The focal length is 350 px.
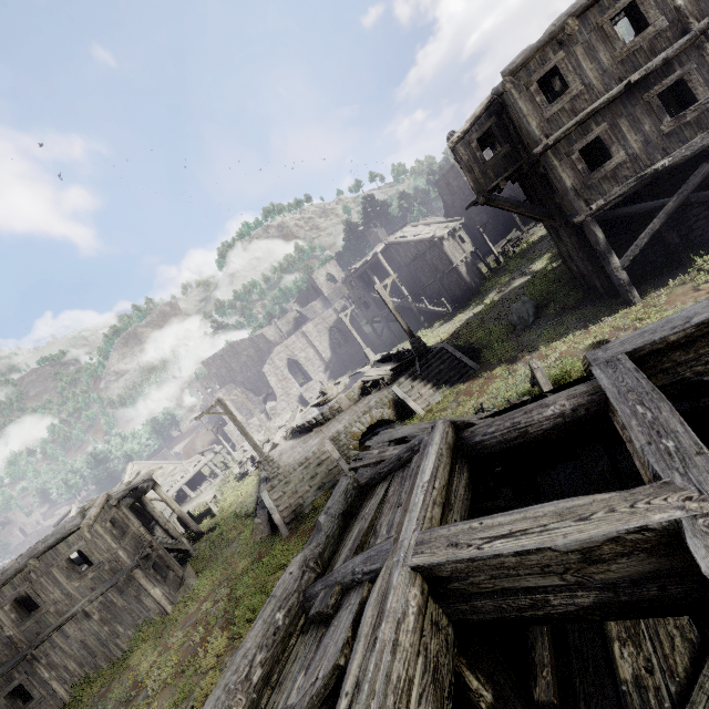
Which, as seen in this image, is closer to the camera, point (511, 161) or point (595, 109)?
point (595, 109)

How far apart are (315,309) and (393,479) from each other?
214 ft

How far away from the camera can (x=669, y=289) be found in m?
12.5

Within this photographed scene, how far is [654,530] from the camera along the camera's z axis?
7.72ft

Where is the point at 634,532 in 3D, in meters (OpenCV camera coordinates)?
(1.90, 1.21, 2.40)

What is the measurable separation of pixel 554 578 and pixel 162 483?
3656 cm

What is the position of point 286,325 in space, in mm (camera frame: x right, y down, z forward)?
(-13862, -5973, 72125)

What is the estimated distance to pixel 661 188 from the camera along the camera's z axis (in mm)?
13516

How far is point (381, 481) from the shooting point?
6.13m

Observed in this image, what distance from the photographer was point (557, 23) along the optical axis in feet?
37.6

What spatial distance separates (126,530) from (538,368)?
744 inches

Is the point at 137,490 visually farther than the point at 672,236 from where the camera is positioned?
Yes

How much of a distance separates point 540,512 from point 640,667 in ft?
10.6

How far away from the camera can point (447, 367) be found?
1830 cm

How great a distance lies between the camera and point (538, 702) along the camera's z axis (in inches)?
169

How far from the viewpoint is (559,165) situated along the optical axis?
1256 cm

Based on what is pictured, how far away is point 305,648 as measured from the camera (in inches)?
154

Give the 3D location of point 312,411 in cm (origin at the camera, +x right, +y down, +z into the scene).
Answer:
(-280, 384, 2388)

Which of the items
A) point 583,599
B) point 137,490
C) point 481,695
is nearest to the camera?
point 583,599

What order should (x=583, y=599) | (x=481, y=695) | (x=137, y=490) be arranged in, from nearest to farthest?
(x=583, y=599), (x=481, y=695), (x=137, y=490)

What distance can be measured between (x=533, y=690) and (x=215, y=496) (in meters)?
26.7

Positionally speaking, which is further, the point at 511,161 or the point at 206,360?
the point at 206,360

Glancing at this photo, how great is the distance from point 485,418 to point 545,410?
1.37 metres
